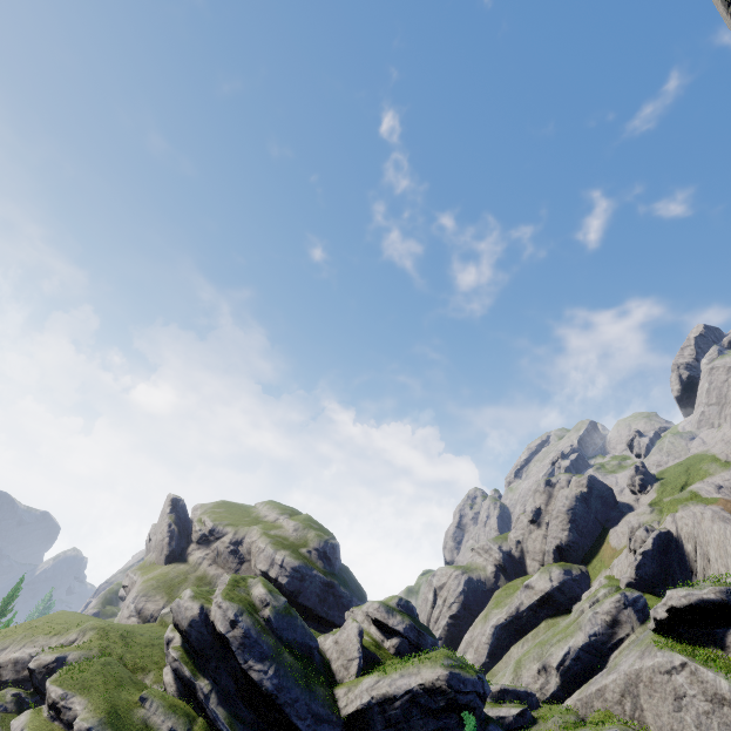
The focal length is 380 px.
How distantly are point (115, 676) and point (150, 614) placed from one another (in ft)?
80.0

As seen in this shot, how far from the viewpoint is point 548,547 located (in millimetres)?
69675

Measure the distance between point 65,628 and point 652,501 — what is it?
95.1 m

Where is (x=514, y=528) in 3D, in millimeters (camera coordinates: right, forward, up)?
(30619, 77595, -33688)

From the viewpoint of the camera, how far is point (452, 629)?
63731mm

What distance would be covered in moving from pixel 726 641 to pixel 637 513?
4792 centimetres

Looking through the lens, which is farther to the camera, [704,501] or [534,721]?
[704,501]

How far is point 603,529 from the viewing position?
73.4m

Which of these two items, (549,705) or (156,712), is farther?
(549,705)

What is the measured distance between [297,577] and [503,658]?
3255 centimetres

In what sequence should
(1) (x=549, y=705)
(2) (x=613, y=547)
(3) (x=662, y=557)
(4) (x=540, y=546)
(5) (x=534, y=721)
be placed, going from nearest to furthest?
(5) (x=534, y=721)
(1) (x=549, y=705)
(3) (x=662, y=557)
(2) (x=613, y=547)
(4) (x=540, y=546)

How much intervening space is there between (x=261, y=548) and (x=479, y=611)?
130 ft

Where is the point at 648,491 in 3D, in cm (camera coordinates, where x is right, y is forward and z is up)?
(5844, 7810, -2608)

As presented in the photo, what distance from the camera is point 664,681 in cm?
2847

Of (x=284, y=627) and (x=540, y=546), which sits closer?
(x=284, y=627)

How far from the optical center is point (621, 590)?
4570 cm

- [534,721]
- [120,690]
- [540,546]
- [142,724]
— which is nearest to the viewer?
[142,724]

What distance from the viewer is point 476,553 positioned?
253ft

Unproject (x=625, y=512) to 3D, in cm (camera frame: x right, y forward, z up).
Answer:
(5154, 7476, -2915)

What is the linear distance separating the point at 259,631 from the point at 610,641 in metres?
38.0

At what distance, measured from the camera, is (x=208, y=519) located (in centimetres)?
6837

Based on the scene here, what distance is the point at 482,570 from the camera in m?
71.7

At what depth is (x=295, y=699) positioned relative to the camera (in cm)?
2906
